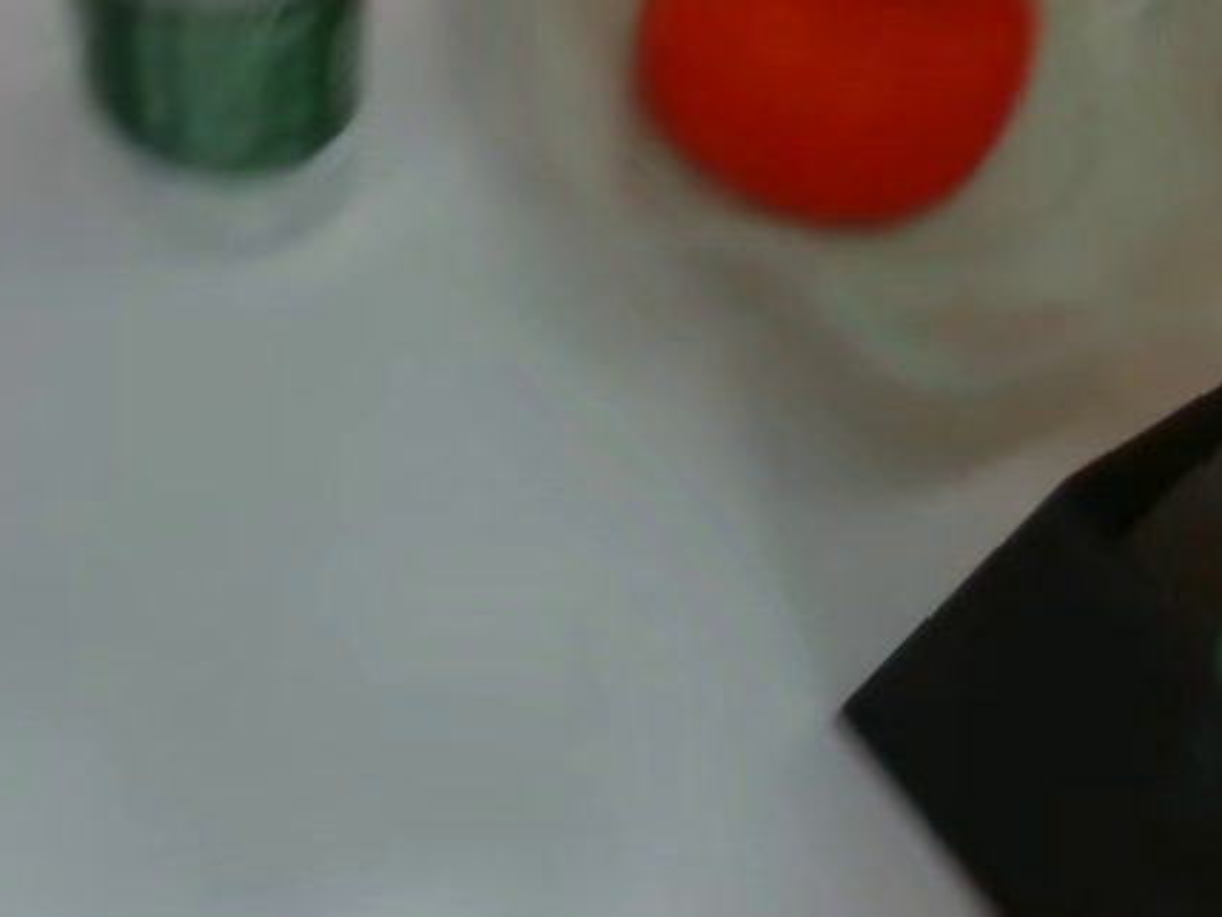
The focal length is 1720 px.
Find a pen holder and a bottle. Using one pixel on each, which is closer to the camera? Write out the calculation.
Pen holder: pixel (1123, 744), depth ≈ 27.3 cm
Bottle: pixel (220, 72), depth ≈ 32.2 cm
Comparison: 27.3 < 32.2
Closer: pen holder
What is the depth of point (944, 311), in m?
0.39
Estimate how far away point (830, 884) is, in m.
0.34
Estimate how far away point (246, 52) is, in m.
0.32
